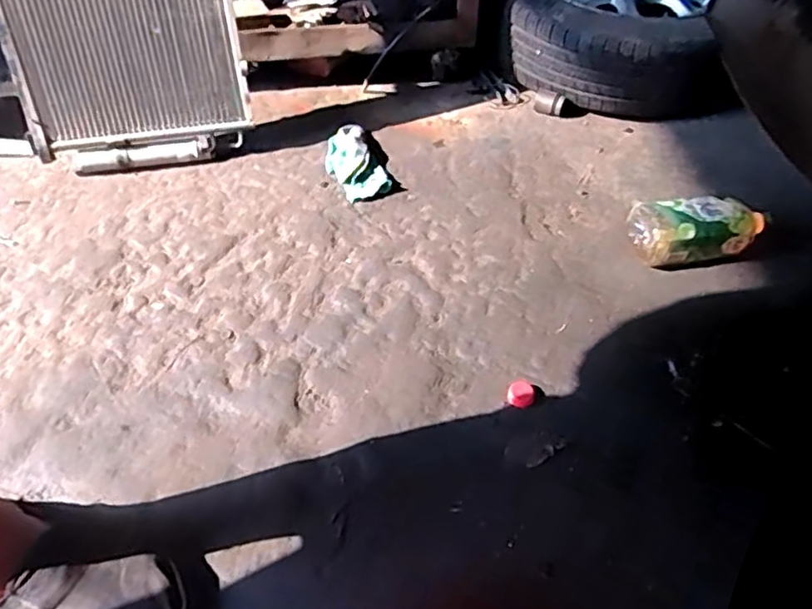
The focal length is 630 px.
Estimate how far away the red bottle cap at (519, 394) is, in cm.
79.1
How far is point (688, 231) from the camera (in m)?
0.912
